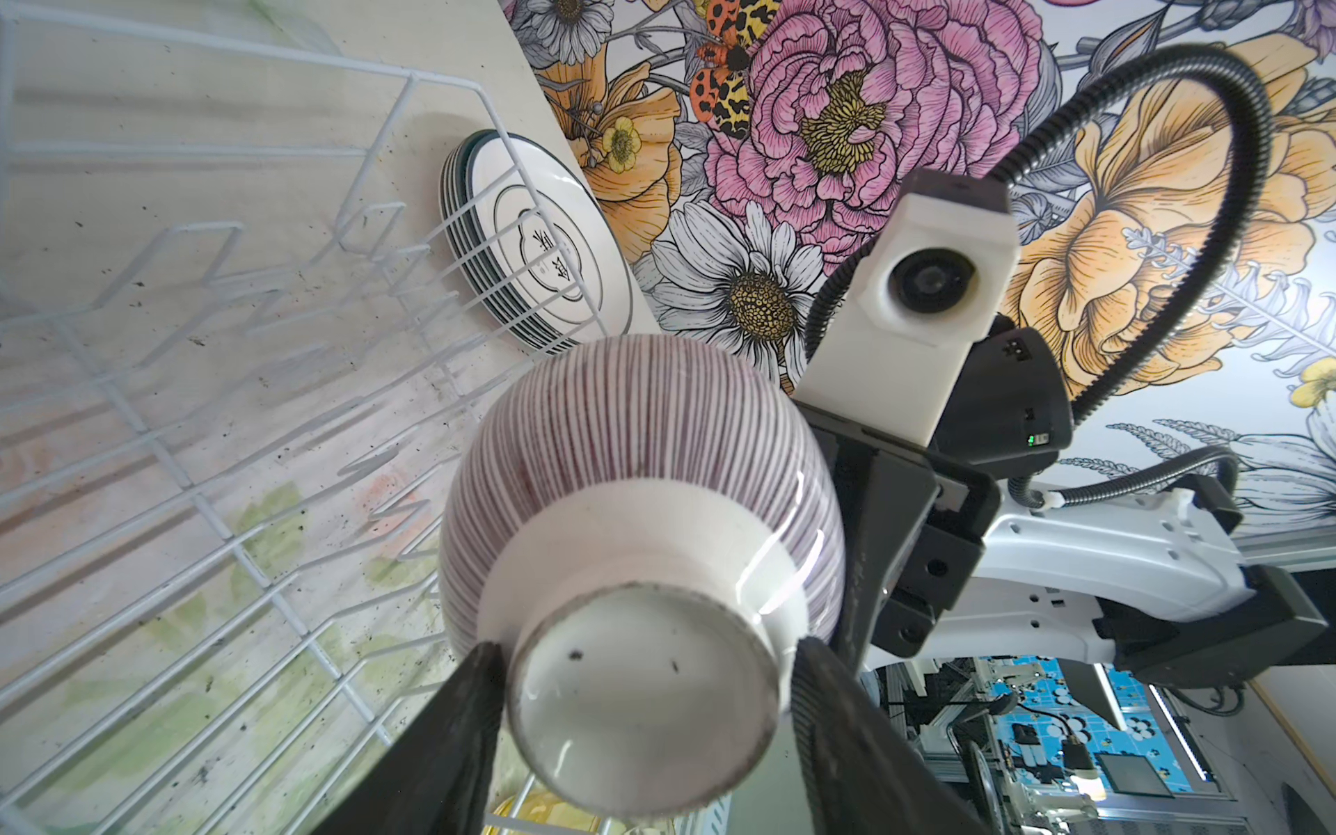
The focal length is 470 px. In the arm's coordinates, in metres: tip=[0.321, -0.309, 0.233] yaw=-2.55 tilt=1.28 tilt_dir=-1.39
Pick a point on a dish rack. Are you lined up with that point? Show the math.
Dish rack: at (257, 360)
Spot straight below the gripper: (647, 673)
Gap right in the image: about -0.054 m
Gap up in the image: about 0.149 m
Image right, in the arm's axes = (cos(yaw), sin(yaw)) = (cos(-2.55), sin(-2.55)) = (-0.830, -0.558)
Image up, in the arm's axes = (-sin(yaw), cos(yaw)) = (0.558, -0.830)
Move = gap right * image right + gap up * image up = -0.054 * (-0.830, -0.558) + 0.149 * (0.558, -0.830) = (0.128, -0.094) m
Target = tip + move = (0.321, -0.309) + (0.128, -0.094) = (0.449, -0.403) m
Distance to move = sqrt(0.128^2 + (-0.094)^2) = 0.159 m
Lined up (within 0.02 m)? 0.159 >= 0.02, so no
